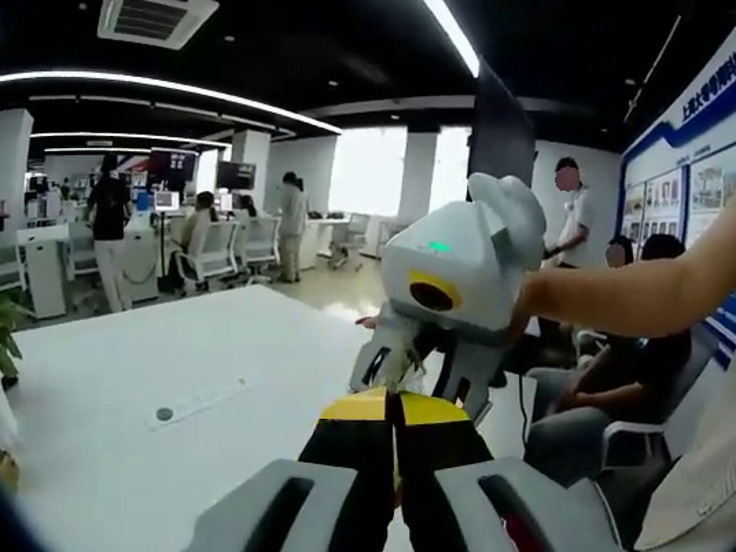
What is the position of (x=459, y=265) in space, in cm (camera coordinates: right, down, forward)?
(4.0, -0.4, 12.3)

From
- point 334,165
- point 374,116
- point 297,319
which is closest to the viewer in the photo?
point 297,319

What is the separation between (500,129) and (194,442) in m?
1.08

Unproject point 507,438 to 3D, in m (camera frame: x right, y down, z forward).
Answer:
(0.278, 0.346, 0.486)

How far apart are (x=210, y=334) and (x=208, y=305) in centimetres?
24.2

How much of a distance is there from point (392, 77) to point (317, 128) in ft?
9.50

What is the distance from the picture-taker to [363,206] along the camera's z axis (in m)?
5.67

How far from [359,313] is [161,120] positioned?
5.86m

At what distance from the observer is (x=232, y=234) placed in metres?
2.69

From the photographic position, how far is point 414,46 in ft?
7.75

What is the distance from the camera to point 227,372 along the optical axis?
0.64m

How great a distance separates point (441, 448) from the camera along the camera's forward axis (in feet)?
0.22

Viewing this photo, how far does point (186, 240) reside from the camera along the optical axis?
243.9 centimetres

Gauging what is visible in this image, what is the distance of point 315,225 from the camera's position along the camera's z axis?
4.69m

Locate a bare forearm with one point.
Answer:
[633,289]

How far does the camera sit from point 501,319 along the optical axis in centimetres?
13.6

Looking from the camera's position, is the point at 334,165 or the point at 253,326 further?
the point at 334,165

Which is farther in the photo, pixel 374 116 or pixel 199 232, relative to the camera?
pixel 374 116
